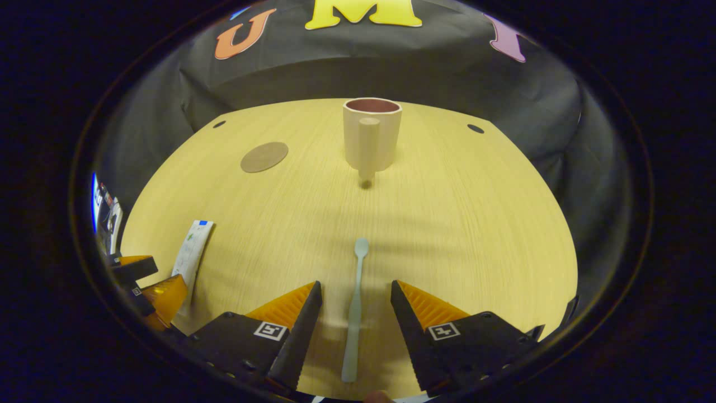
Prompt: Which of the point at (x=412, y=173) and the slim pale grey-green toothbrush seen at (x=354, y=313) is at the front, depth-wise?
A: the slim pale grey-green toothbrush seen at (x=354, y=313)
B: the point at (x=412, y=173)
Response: A: the slim pale grey-green toothbrush seen at (x=354, y=313)

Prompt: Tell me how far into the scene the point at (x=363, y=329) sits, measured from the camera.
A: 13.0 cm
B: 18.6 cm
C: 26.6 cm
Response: A: 13.0 cm

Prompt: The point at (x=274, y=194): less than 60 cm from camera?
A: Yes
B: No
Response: A: Yes

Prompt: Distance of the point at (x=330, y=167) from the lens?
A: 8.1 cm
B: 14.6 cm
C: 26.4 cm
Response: C: 26.4 cm

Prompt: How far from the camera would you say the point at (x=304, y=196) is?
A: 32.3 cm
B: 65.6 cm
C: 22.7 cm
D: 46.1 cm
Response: C: 22.7 cm

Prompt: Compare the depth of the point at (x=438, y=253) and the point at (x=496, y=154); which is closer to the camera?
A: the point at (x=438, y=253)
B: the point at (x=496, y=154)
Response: A: the point at (x=438, y=253)

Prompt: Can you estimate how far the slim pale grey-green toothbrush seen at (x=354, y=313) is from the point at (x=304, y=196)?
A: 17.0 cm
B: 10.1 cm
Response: A: 17.0 cm

